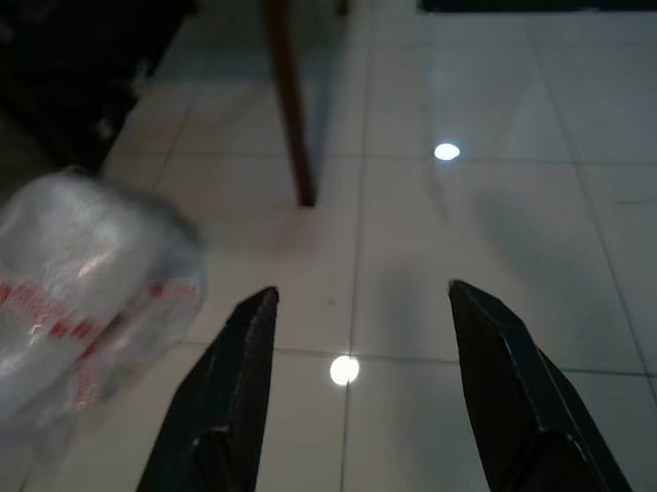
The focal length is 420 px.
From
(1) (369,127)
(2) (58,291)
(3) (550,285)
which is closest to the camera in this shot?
(2) (58,291)

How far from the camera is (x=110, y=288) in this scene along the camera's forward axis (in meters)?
0.658

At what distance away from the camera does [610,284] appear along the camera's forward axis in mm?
806

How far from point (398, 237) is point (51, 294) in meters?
0.619

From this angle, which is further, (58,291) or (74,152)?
(74,152)

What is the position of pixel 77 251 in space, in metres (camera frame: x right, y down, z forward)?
(-0.375, 0.008, 0.617)

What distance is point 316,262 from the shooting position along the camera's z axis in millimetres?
862

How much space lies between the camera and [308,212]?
0.941m

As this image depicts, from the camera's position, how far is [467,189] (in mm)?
963

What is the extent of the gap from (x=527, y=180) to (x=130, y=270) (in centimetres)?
85.2

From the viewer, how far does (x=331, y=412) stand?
27.84 inches

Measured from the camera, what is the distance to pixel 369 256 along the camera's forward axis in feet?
2.828

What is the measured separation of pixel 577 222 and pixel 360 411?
1.979 ft

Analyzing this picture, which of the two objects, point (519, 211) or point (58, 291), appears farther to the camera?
point (519, 211)

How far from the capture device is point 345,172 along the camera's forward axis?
3.348ft

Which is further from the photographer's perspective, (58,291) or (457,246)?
(457,246)

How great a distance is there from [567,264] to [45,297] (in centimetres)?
91.1

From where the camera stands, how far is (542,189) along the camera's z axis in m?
0.951

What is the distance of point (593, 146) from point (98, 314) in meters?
1.120

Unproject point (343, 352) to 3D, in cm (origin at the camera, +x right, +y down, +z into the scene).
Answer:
(2.1, 19.3, 76.3)

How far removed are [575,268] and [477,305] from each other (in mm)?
872

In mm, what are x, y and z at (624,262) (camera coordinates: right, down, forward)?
(576, 33, 824)

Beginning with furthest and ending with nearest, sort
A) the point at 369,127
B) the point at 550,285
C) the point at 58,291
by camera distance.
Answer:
the point at 369,127, the point at 550,285, the point at 58,291
